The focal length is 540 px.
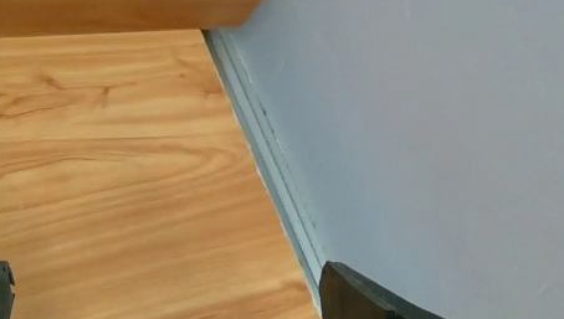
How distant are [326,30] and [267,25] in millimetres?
63

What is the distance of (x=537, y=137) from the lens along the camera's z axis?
0.343 m

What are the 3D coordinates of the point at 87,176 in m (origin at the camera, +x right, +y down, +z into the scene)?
(-0.126, 0.011, 0.332)

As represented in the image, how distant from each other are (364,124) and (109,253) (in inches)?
8.48

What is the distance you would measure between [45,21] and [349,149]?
0.244 meters

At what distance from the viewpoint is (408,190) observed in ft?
1.335

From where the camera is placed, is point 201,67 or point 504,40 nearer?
point 504,40

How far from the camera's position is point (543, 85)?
1.105 ft

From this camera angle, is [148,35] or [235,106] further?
[235,106]

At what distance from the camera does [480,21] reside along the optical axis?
14.04 inches

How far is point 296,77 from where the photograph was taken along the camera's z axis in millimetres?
463

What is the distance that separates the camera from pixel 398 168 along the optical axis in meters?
0.410

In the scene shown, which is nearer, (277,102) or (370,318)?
(370,318)

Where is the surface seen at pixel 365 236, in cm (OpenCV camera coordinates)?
(6.4, 6.2, 43.8)

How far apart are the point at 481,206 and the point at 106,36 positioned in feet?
0.939

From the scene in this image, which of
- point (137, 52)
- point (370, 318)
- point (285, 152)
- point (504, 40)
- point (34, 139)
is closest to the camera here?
point (370, 318)

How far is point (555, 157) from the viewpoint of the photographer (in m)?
0.338

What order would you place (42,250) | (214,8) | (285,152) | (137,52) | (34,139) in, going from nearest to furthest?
(42,250) < (34,139) < (137,52) < (214,8) < (285,152)

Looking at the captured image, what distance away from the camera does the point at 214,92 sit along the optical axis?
427 millimetres

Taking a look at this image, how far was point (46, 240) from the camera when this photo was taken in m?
0.297

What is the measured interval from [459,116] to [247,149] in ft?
0.485

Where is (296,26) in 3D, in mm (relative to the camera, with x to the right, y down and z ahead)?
(9, -108, 456)

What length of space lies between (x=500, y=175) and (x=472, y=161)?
0.019 metres
